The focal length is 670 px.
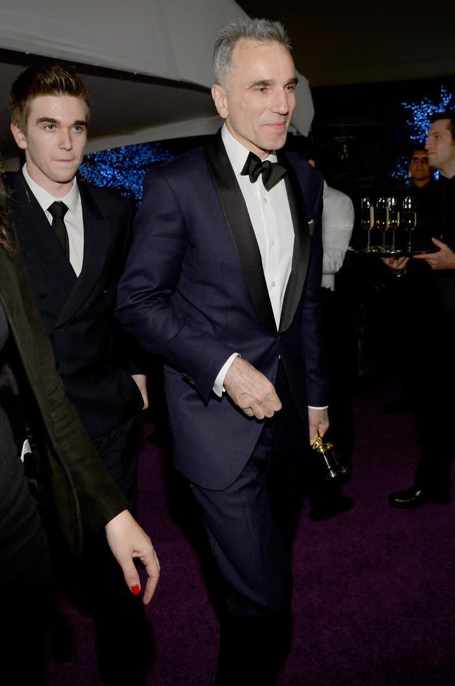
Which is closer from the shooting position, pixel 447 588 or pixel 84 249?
pixel 84 249

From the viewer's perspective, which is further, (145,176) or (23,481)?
(145,176)

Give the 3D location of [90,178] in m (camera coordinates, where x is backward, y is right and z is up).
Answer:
(-14.98, -3.08, 3.70)

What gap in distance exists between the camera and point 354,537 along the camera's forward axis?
342 cm

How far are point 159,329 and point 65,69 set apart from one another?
3.14ft

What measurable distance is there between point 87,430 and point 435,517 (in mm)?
2228

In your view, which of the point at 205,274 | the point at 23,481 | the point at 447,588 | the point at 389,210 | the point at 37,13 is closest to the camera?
the point at 23,481

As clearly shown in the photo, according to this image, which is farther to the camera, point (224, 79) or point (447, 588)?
point (447, 588)

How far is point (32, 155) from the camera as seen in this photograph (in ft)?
7.20

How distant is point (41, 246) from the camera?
211 centimetres

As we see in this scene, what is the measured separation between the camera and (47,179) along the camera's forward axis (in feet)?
7.24

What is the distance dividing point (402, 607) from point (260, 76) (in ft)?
7.11

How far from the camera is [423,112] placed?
15.1 m

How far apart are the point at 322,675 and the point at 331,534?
1.12 m

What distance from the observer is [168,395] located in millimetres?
2088

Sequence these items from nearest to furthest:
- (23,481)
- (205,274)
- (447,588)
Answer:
1. (23,481)
2. (205,274)
3. (447,588)

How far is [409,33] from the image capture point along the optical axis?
12.5 m

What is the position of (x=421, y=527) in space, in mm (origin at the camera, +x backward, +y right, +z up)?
(-3496, 1022, -969)

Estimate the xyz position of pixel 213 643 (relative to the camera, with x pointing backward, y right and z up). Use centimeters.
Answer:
(-261, -6, -118)

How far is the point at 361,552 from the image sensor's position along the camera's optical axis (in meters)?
3.26

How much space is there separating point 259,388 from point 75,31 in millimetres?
1579

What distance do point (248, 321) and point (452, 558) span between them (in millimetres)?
1891

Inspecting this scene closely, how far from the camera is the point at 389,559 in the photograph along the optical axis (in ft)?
10.5
